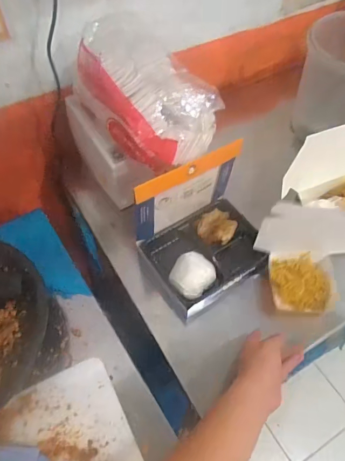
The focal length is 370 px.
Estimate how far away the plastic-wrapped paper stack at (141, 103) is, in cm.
66.7
